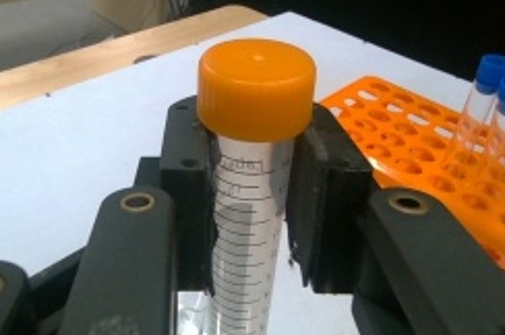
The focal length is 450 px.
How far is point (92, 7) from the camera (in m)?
2.259
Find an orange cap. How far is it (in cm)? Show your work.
Pixel: (255, 100)
Opposite edges: (200, 86), (313, 94)
Size in the image = √((313 − 200)² + (94 − 86)²) = 113 px
Real size ≈ 2.3 cm
Depth = focal length × real size ÷ size in the image = 450 × 2.3 ÷ 113 = 9.2 cm
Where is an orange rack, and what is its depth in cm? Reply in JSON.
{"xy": [398, 125], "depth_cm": 34.6}
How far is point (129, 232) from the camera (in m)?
0.064
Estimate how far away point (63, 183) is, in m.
0.330
